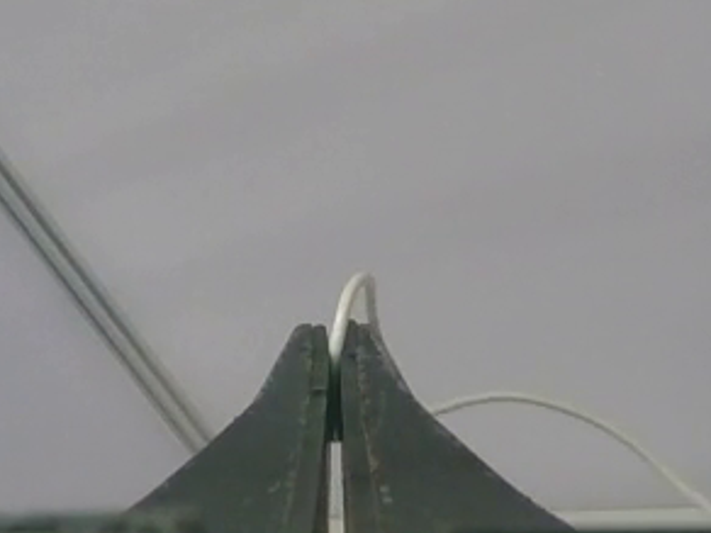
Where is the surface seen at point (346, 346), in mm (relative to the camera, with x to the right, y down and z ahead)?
(-1, 11, 133)

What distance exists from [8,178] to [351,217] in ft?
1.369

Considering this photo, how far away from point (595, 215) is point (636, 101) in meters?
0.113

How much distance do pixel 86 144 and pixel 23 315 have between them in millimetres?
214

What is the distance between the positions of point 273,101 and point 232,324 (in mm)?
309

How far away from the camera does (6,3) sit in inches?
35.14

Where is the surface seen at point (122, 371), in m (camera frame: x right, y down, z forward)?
(-0.280, 0.125, 1.144)

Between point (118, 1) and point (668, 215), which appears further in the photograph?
point (118, 1)

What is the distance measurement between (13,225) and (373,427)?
1.033 meters

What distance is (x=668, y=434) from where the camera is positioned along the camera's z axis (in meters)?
0.905

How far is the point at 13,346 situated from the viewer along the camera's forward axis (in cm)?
103.0

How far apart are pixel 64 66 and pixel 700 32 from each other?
1.918 ft

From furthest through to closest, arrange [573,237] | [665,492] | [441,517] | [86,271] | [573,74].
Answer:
[86,271]
[665,492]
[573,237]
[573,74]
[441,517]

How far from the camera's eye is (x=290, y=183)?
35.14 inches

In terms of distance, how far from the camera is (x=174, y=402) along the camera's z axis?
117.2 centimetres

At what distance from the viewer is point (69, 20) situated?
0.874m

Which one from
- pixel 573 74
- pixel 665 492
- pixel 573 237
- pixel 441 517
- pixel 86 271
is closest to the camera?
pixel 441 517

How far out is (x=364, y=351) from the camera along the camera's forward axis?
0.129 m

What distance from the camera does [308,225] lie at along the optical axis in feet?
3.012

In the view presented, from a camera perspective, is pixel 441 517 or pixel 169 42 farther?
pixel 169 42

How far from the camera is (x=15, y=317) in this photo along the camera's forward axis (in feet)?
3.406

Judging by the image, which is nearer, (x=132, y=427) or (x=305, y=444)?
(x=305, y=444)

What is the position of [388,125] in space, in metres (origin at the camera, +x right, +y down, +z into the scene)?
(0.028, -0.121, 0.810)
